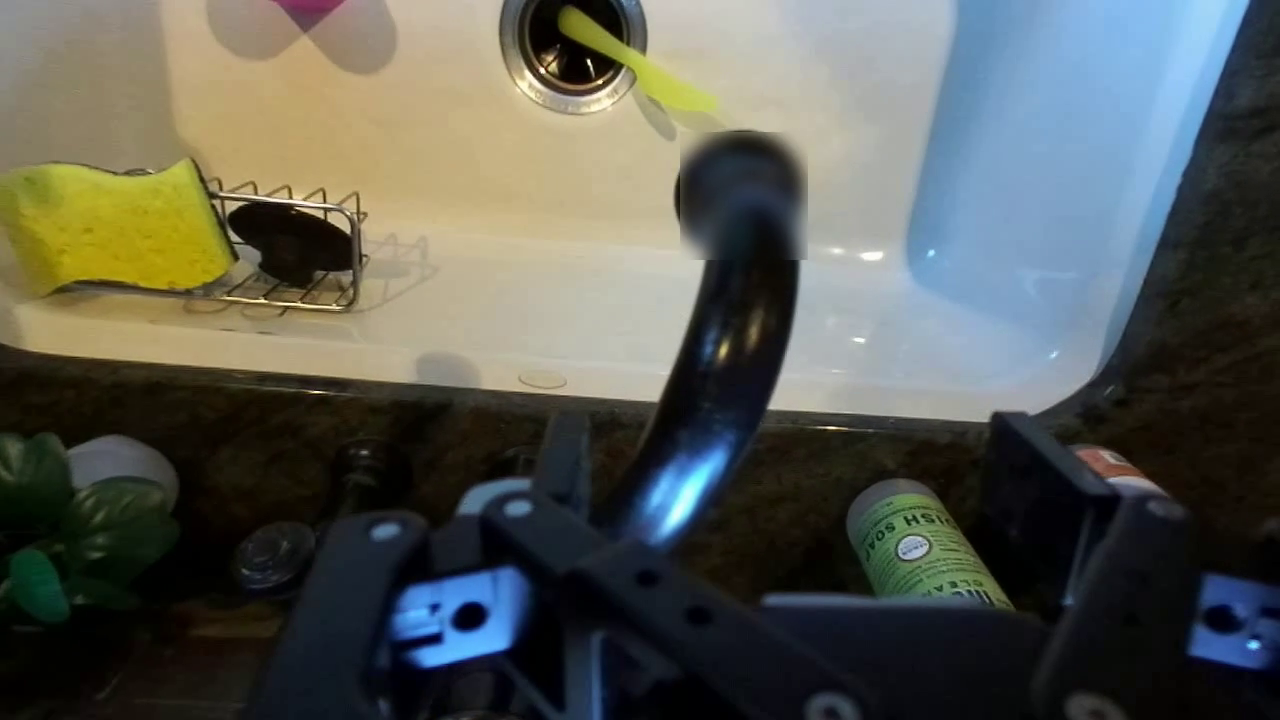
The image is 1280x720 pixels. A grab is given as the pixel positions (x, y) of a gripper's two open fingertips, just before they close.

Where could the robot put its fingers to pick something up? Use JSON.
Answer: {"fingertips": [[657, 131], [704, 59]]}

